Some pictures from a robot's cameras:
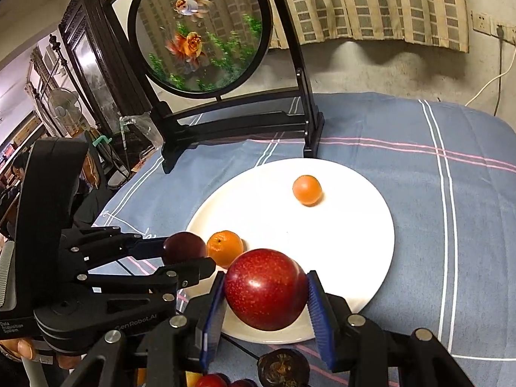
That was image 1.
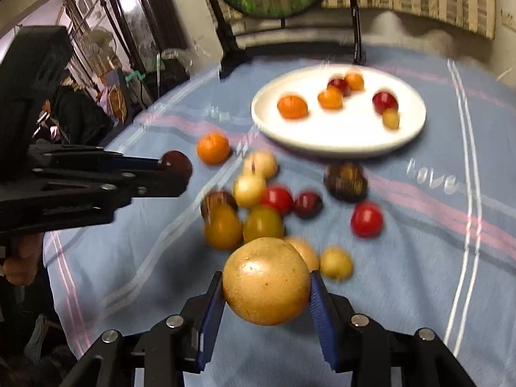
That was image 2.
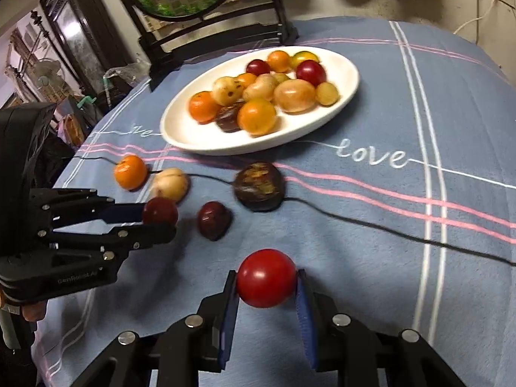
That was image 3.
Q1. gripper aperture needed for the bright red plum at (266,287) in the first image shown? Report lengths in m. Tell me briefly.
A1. I'd estimate 0.041 m.

